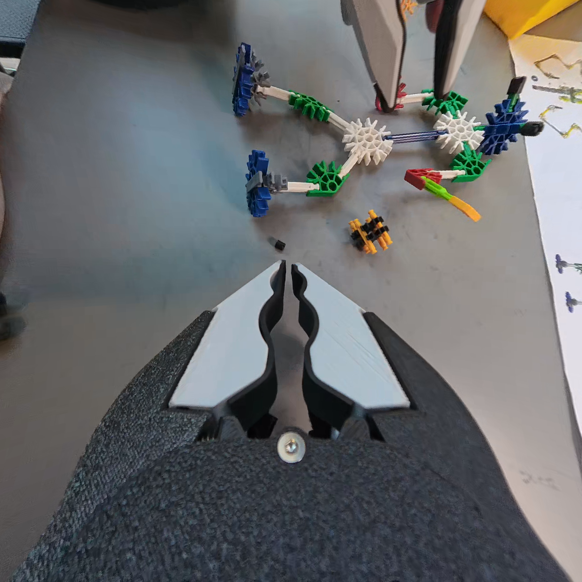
**Question:** Which one is less deep in the scene, the surface at (115, 348) or the surface at (539, 25)? Answer in a sentence.
**Answer:** When the surface at (115, 348) and the surface at (539, 25) are compared by distance to the camera, the closer is the surface at (115, 348).

**Question:** Depth comparison between the surface at (512, 143) and the surface at (152, 152): which is farther? Answer in a sentence.
**Answer:** In this photo, of the surface at (512, 143) and the surface at (152, 152), the more distant one is the surface at (512, 143).

**Question:** The surface at (444, 182) or the surface at (156, 409): which one is farther away from the camera? Answer in a sentence.
**Answer:** In terms of distance to the camera, between the surface at (444, 182) and the surface at (156, 409) the larger belongs to the surface at (444, 182).

**Question:** does the surface at (550, 483) sit further than 4in away from the lens
True or false?
**Answer:** true

**Question:** What is the Euclidean distance between the surface at (512, 143) and the surface at (115, 348)? Answer in a sentence.
**Answer:** From the surface at (512, 143) to the surface at (115, 348) it is 13.7in.

